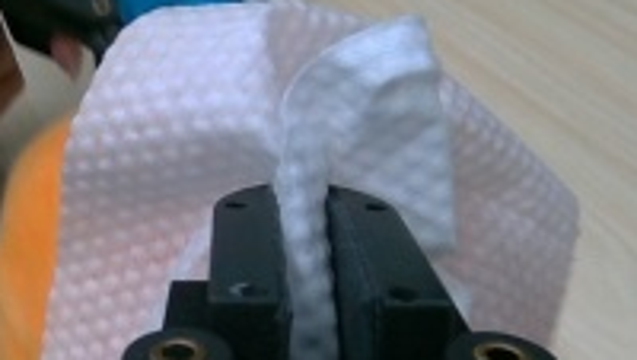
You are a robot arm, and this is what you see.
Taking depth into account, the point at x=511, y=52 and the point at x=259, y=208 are 26 cm apart.
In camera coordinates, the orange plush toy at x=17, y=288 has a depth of 14 cm.
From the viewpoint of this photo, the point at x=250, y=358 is 7 cm away.
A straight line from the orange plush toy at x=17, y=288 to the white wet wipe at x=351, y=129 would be 8 cm long.
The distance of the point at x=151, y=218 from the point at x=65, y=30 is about 11 cm.
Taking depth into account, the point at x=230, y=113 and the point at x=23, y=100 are 27 cm apart.
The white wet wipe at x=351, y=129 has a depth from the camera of 11 cm.
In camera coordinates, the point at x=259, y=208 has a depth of 9 cm.
